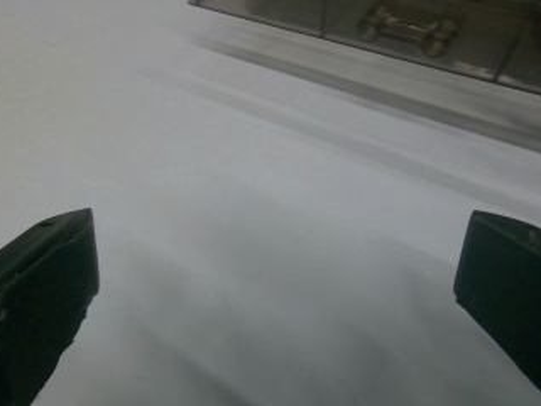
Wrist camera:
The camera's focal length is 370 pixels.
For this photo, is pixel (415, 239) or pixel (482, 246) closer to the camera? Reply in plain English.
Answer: It looks like pixel (482, 246) is nearer.
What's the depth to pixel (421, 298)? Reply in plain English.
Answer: 128 millimeters.
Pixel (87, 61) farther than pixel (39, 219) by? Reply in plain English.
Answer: I'd say 74 millimeters.
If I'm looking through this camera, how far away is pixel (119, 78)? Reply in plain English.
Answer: Estimated at 210 millimeters.
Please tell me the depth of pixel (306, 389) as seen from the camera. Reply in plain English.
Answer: Looks like 110 millimeters.
